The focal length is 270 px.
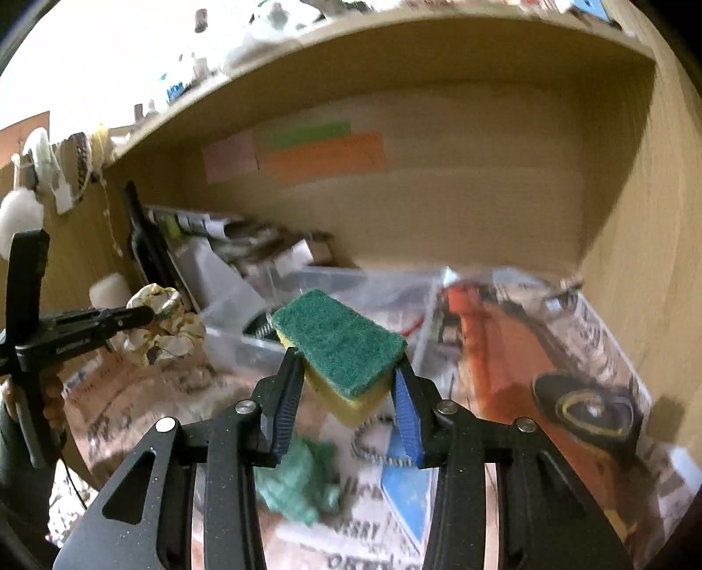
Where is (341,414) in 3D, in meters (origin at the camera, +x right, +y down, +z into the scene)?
(-0.002, 0.057, 0.116)

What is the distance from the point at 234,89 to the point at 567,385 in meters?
0.469

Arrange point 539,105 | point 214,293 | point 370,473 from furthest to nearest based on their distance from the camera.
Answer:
point 214,293 > point 539,105 > point 370,473

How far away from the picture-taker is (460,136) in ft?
1.014

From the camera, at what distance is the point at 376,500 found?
6.13 inches

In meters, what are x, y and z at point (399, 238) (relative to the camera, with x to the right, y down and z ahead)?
(0.087, -0.083, 0.421)

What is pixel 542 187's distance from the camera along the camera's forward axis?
0.293 m

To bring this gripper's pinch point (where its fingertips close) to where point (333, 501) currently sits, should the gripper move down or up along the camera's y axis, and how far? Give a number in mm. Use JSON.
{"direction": "down", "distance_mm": 115}

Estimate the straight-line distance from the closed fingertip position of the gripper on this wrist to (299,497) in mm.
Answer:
109

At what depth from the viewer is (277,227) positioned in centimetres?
47.1

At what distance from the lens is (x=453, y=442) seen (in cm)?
6.0

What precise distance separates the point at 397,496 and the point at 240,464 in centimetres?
16.6

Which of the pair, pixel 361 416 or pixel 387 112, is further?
pixel 387 112

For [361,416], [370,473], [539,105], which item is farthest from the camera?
[539,105]

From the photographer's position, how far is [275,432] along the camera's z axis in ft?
0.226

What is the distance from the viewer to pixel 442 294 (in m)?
0.417

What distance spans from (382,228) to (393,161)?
0.360 ft

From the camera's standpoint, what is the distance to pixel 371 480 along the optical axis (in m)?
0.174

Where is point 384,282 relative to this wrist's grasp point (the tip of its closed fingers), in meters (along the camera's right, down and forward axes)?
(0.049, -0.047, 0.214)

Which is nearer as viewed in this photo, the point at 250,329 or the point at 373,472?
the point at 373,472

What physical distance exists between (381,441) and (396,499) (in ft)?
0.196

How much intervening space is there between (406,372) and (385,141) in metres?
0.359

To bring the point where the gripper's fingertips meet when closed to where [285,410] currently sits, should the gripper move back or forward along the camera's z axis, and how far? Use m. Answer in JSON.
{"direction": "back", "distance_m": 0.048}

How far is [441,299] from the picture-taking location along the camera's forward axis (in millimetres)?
404

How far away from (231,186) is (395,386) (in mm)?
516

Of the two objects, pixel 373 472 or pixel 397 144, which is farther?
pixel 397 144

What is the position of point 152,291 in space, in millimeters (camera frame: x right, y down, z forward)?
(-184, 1, 212)
